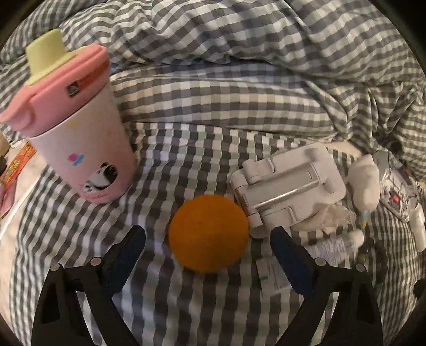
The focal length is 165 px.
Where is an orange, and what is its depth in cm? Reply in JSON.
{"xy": [209, 233], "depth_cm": 9.3}
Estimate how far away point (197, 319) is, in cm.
8.4
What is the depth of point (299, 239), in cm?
12.2
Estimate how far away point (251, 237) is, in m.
0.124
